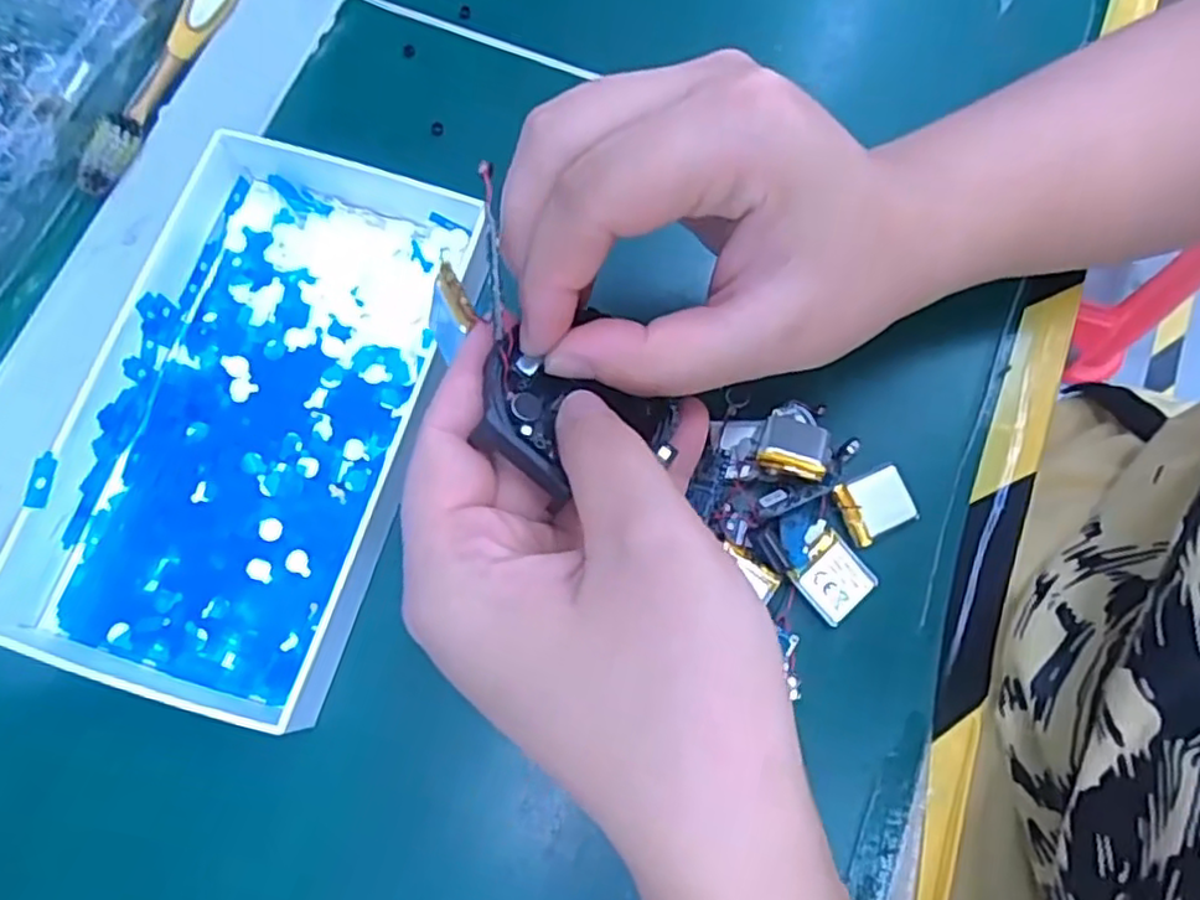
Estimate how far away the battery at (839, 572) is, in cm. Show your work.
Edge pixels: (811, 548), (860, 603)
Actual span ≈ 2.3 cm
Span in the image = sqrt((860 - 811)^2 + (603 - 548)^2) = 74 px
Focal length ≈ 780 px
Depth = focal length * actual span / span in the image = 780 * 2.3 / 74 = 24.2 cm
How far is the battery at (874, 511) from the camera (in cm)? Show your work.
Edge pixels: (843, 522), (909, 492)
Actual span ≈ 2.4 cm
Span in the image = sqrt((909 - 843)^2 + (522 - 492)^2) = 72 px
Depth = focal length * actual span / span in the image = 780 * 2.4 / 72 = 26.0 cm
